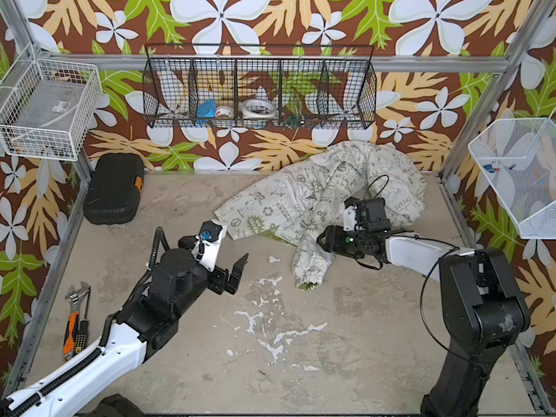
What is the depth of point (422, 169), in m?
1.279
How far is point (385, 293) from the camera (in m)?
0.966
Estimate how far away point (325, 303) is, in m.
0.951
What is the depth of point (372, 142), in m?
1.170
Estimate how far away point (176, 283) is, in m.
0.593
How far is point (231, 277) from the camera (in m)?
0.719
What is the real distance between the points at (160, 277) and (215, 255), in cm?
13.7
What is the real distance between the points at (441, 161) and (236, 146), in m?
0.682
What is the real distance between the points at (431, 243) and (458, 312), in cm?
15.0
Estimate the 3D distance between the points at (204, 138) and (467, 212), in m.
0.851
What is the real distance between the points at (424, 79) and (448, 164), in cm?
35.0
